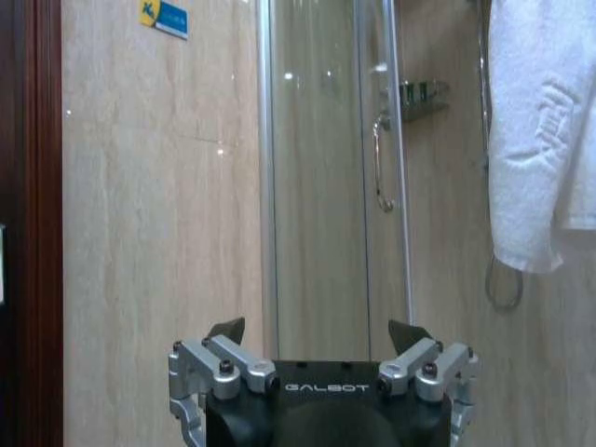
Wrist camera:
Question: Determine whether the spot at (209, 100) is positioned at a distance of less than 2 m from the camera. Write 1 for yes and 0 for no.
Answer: 1

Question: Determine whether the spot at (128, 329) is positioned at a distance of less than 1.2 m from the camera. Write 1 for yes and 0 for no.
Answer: 1

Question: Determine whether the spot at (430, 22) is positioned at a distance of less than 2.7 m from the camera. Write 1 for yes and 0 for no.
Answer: 1

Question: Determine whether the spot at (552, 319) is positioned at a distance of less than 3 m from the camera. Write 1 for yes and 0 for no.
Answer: 1

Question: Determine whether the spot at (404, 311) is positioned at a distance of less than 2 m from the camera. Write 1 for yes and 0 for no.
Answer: 1

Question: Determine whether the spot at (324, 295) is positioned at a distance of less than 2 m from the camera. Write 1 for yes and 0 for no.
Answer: 1

